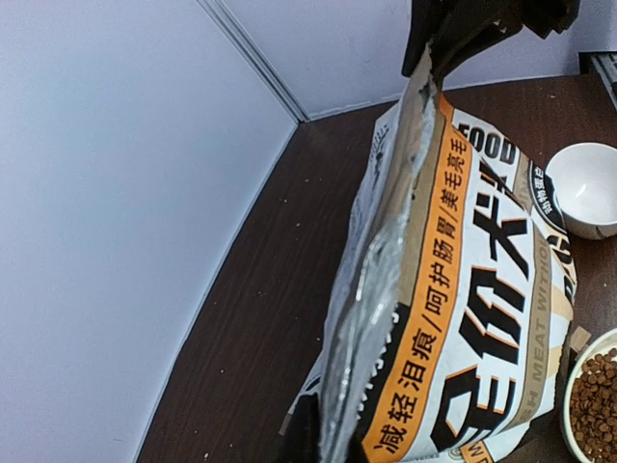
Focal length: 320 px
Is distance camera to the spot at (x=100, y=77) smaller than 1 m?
yes

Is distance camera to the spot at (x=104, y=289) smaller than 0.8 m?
yes

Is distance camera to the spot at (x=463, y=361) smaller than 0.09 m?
no

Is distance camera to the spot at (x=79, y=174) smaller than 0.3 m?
no

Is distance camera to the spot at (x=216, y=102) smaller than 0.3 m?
no

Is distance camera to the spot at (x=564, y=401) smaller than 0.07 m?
no

